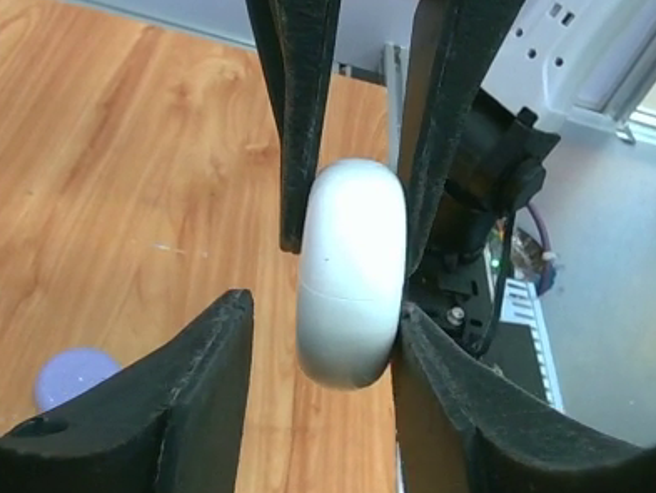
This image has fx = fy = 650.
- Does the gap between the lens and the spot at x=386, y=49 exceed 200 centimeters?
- No.
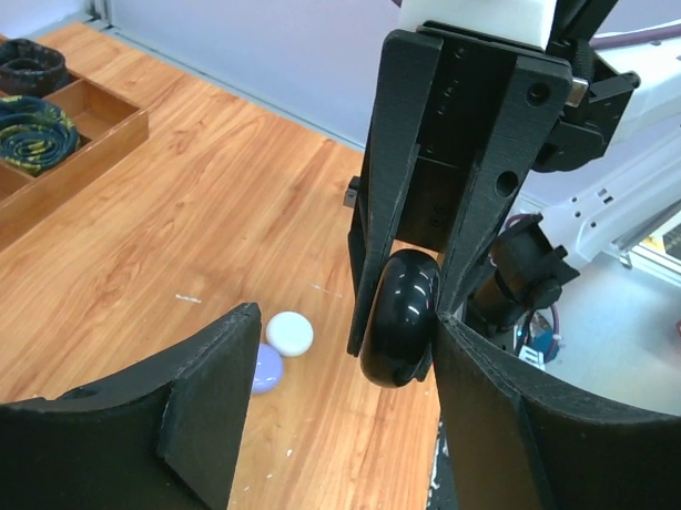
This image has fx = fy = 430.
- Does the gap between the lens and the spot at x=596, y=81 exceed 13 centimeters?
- Yes.
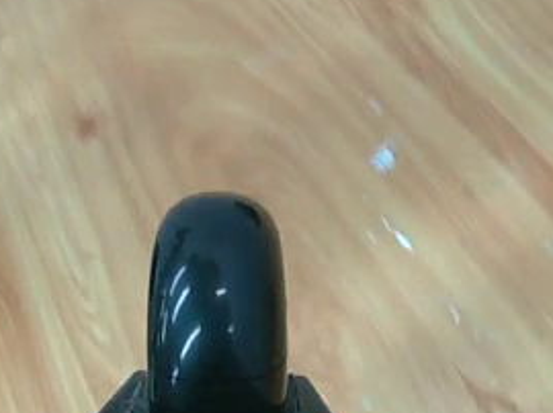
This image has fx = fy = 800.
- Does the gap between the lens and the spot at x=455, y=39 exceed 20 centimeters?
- Yes.
